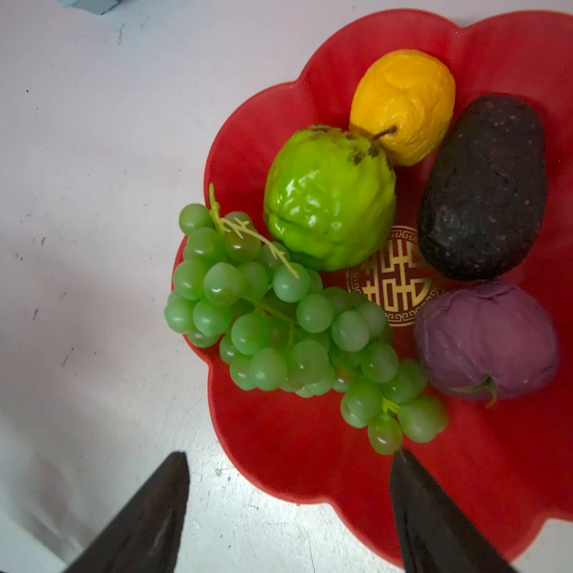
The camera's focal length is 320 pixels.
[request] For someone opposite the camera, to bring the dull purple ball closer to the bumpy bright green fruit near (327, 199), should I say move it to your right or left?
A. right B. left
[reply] A.
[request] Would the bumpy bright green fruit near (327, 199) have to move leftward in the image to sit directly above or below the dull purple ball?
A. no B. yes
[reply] A.
